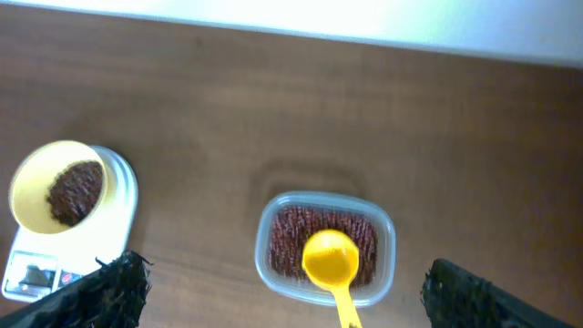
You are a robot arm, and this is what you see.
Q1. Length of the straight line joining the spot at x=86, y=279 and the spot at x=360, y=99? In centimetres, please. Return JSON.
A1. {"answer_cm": 45.1}

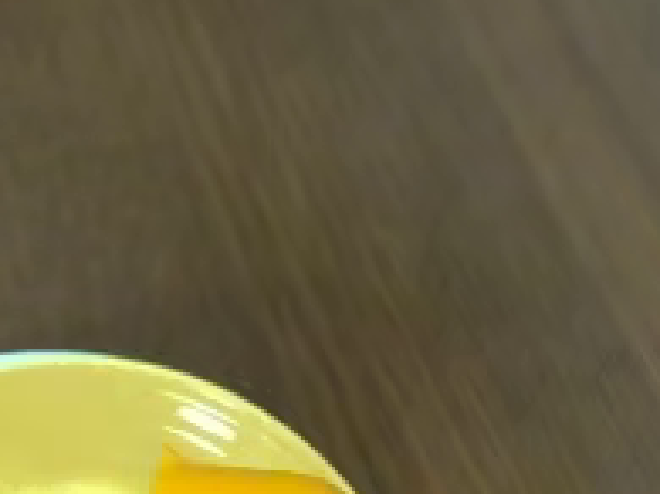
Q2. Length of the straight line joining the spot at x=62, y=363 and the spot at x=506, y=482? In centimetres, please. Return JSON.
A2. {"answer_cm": 15.1}

